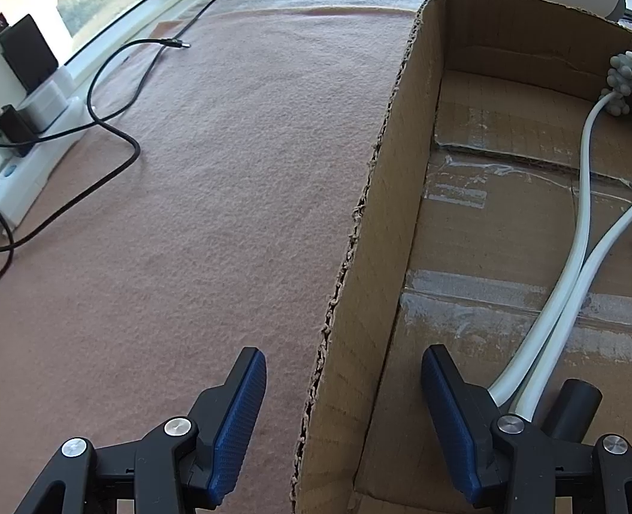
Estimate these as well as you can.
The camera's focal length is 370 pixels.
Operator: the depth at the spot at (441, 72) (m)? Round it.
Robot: That's 0.20 m.
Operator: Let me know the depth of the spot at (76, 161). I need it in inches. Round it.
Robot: Estimated at 10 in.
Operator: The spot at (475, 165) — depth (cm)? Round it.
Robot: The spot at (475, 165) sits about 17 cm away.
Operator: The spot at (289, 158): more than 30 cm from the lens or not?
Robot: no
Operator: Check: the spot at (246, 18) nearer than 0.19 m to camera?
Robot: no
